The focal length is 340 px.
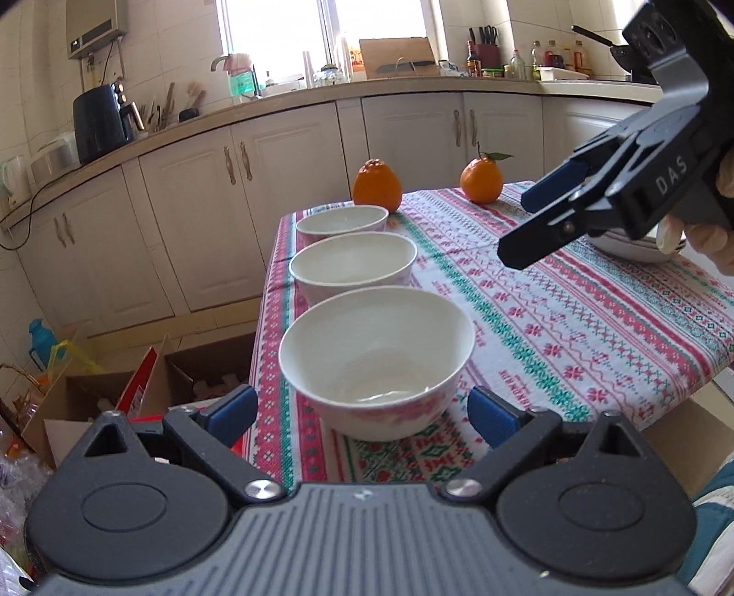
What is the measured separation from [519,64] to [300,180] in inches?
45.53

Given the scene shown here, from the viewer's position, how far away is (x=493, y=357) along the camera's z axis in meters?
0.240

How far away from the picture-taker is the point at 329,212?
0.432 meters

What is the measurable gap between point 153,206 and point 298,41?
1.085 metres

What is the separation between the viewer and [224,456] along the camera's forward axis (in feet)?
0.234

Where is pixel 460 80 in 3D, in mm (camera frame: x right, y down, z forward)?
(344, -813, 986)

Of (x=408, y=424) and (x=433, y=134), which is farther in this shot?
(x=433, y=134)

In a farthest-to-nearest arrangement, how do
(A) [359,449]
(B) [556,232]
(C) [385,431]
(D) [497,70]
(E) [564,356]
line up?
(D) [497,70] > (E) [564,356] > (A) [359,449] > (C) [385,431] > (B) [556,232]

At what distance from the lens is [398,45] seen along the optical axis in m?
1.285

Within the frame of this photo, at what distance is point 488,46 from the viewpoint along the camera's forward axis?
125.3 cm

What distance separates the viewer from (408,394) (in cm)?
21.8

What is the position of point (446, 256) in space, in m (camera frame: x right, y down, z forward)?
(0.097, -0.062, 0.394)

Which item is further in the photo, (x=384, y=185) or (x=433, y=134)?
(x=433, y=134)

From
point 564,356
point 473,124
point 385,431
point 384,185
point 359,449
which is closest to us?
point 385,431

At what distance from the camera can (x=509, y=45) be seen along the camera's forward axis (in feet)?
3.805

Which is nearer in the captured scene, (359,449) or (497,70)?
(359,449)

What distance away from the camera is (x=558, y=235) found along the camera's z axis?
128 millimetres

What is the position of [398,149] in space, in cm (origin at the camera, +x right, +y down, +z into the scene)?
(12.5, -57.4, 113.8)

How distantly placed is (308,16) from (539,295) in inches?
71.03

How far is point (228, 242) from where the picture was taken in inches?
47.55

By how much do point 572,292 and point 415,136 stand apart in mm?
1024

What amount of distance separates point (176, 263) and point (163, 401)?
30.67 inches

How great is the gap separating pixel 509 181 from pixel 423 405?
1.366m
